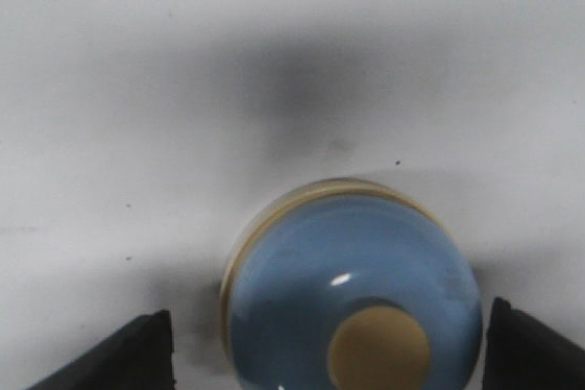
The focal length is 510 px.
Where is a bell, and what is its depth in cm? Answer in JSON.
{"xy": [354, 328], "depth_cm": 9.7}
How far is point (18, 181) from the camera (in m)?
0.128
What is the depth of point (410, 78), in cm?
13.6
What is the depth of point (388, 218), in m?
0.108
